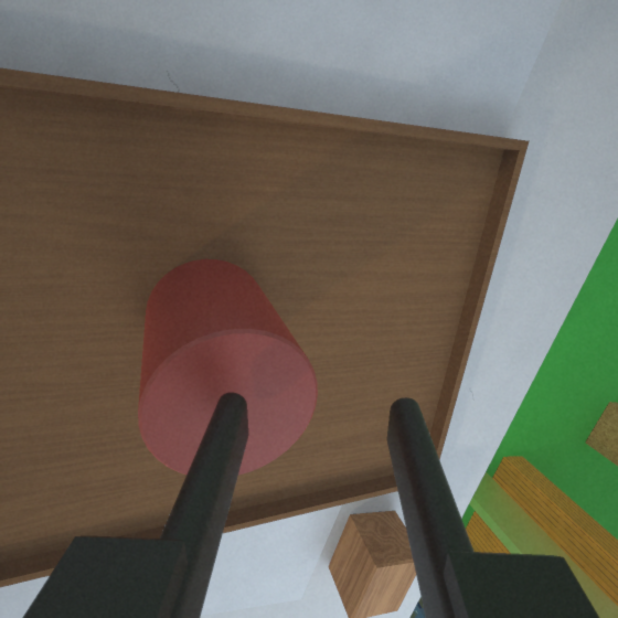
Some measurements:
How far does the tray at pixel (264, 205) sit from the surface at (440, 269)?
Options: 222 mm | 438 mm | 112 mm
112 mm

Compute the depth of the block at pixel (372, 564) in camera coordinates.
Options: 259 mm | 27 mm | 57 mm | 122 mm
259 mm

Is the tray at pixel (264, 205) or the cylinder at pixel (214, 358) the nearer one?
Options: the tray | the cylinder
the cylinder

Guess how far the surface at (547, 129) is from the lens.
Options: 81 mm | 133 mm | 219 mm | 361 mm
219 mm

